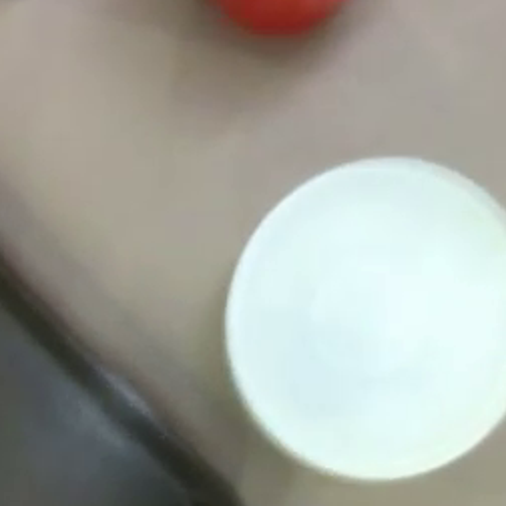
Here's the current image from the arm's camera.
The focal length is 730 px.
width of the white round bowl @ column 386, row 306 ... 11 cm.
